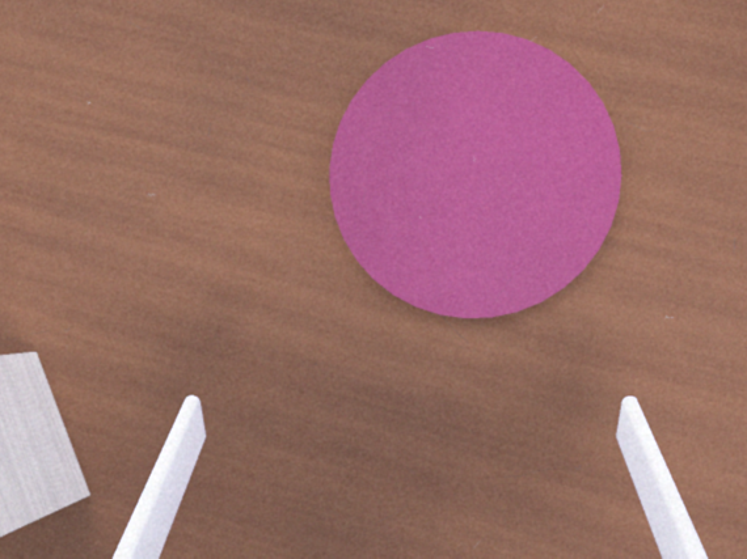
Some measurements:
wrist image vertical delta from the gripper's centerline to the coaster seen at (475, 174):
Up 2.9 cm
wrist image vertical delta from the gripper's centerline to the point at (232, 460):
Down 5.5 cm
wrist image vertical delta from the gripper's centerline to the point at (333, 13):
Up 7.2 cm
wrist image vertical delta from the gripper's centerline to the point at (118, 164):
Up 2.6 cm
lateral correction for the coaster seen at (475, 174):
Right
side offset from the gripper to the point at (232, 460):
Left 5.8 cm
